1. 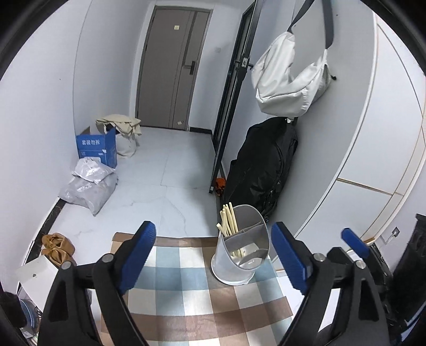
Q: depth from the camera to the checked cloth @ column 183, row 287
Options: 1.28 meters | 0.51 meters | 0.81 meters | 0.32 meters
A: 0.32 meters
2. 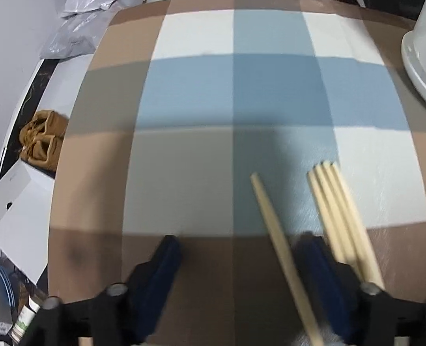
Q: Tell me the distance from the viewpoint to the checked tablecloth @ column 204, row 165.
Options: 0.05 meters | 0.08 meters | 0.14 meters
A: 0.14 meters
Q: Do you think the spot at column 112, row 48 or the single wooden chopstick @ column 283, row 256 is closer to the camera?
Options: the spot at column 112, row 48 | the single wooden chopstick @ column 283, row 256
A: the single wooden chopstick @ column 283, row 256
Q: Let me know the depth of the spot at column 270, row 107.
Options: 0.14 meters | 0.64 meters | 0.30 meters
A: 0.14 meters
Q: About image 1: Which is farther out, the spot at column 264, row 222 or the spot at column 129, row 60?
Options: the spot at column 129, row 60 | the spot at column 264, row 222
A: the spot at column 129, row 60
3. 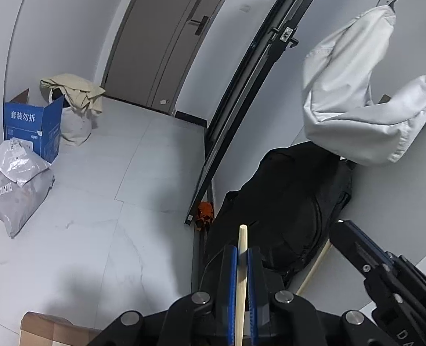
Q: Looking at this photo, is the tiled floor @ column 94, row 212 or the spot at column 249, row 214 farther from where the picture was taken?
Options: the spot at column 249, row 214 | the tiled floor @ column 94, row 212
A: the tiled floor @ column 94, row 212
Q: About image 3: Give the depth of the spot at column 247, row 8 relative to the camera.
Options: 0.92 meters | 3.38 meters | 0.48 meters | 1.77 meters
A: 1.77 meters
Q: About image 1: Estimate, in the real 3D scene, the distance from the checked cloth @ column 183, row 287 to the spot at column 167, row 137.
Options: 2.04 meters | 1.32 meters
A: 2.04 meters
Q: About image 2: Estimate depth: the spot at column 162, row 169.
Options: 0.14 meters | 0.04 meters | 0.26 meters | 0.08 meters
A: 0.14 meters
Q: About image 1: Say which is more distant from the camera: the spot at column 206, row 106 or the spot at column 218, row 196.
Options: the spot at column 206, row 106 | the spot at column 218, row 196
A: the spot at column 206, row 106
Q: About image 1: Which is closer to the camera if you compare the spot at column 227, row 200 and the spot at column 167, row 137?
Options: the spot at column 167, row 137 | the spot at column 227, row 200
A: the spot at column 227, row 200
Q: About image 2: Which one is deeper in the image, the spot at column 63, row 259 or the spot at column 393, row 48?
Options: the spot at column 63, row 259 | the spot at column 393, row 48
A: the spot at column 393, row 48
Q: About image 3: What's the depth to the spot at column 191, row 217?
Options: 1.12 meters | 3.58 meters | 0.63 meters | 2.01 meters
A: 1.12 meters
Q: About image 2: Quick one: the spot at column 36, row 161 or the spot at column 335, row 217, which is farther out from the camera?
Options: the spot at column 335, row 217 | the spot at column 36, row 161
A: the spot at column 36, row 161
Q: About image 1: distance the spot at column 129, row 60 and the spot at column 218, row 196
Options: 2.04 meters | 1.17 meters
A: 2.04 meters
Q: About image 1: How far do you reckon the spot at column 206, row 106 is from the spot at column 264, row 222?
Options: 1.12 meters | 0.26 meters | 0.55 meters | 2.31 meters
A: 2.31 meters
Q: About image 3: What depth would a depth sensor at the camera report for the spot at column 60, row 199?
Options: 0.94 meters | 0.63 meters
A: 0.94 meters
